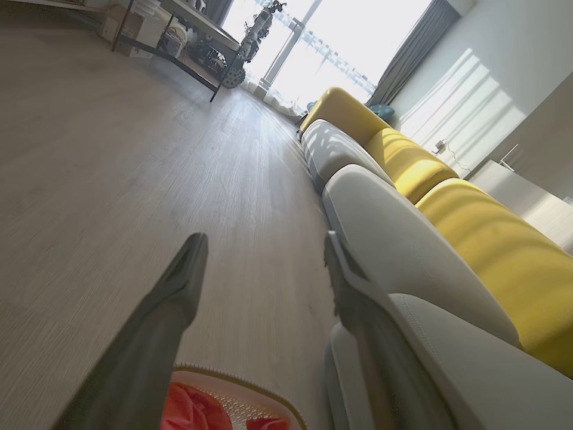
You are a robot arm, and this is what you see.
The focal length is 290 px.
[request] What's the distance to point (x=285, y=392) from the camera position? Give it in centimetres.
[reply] I'd estimate 68.5 centimetres.
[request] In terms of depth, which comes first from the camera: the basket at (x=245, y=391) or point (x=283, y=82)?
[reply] The basket at (x=245, y=391), by the look of it.
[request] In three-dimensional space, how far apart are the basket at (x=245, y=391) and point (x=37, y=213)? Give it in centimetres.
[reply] Best guess: 58.9 centimetres.
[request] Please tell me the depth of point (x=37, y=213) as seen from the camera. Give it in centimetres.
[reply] Close to 62.0 centimetres.
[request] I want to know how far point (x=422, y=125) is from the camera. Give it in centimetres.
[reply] The depth is 284.6 centimetres.
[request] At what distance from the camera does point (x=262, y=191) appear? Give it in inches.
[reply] I'd estimate 57.6 inches.
